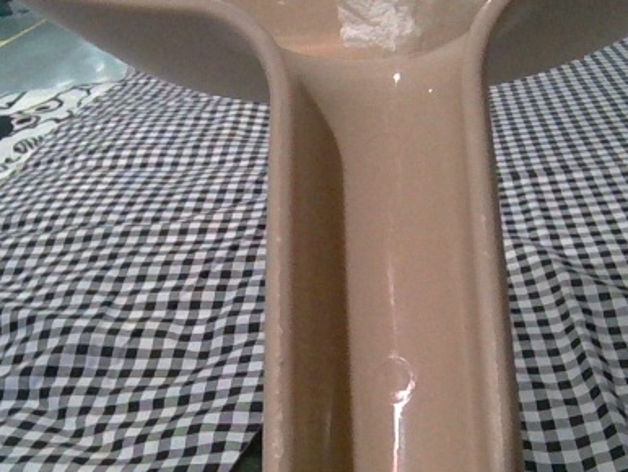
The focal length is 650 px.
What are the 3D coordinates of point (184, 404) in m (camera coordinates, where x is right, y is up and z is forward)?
(-0.099, -0.130, 0.489)

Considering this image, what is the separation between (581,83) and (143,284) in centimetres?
76.7

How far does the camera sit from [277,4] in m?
0.169

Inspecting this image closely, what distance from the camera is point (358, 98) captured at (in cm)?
10.4

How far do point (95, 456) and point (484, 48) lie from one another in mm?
450

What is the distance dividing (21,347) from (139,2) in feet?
1.764

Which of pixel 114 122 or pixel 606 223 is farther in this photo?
pixel 114 122

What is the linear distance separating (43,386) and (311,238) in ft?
1.690

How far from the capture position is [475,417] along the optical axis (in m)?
0.075

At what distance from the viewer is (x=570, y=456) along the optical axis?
452 mm

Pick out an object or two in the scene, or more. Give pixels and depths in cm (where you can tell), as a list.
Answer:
- checked bedsheet (34, 433)
- pale pink dustpan (386, 319): 9.0 cm

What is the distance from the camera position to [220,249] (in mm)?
658

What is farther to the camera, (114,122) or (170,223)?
(114,122)

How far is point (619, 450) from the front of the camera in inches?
17.34

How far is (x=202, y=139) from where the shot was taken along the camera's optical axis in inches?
36.29

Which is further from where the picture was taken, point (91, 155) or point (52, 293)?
point (91, 155)

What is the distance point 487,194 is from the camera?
0.274 ft

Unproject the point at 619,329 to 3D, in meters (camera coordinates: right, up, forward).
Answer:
(0.263, -0.081, 0.554)
